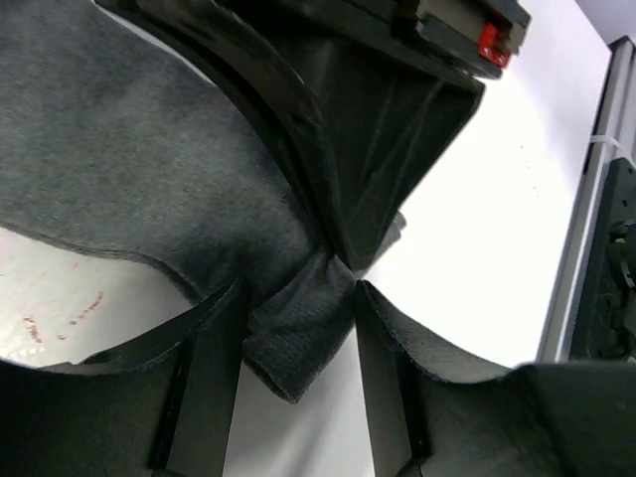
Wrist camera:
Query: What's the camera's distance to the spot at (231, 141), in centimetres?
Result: around 16 centimetres
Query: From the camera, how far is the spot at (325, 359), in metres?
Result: around 0.14 metres
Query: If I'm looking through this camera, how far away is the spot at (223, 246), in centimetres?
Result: around 15 centimetres
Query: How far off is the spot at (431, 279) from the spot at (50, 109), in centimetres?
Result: around 19 centimetres
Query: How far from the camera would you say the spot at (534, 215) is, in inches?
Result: around 11 inches
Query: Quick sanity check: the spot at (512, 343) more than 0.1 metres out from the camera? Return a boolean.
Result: true
